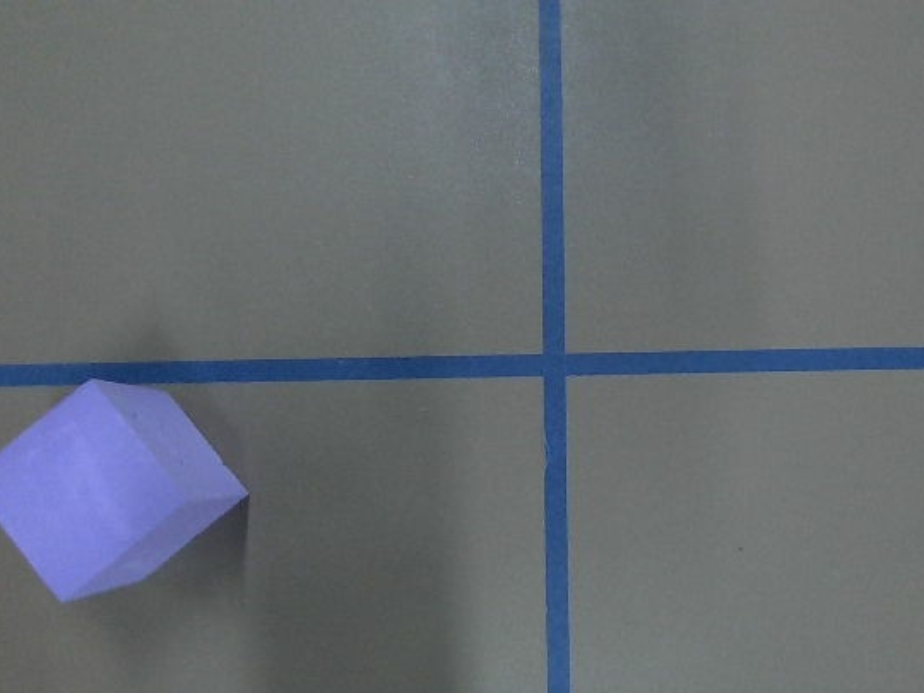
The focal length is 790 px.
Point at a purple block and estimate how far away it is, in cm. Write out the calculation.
Position in the image: (103, 488)
Edge pixels: (24, 554), (188, 420)
Size in pixels = sqrt((188 - 24)^2 + (554 - 420)^2) = 212 px
True size ≈ 8.1 cm
Distance from the camera = focal length * true size / size in pixels = 790 * 8.1 / 212 = 30.2 cm
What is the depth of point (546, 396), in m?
0.355
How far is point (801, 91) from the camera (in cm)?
36.0
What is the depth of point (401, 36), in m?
0.361
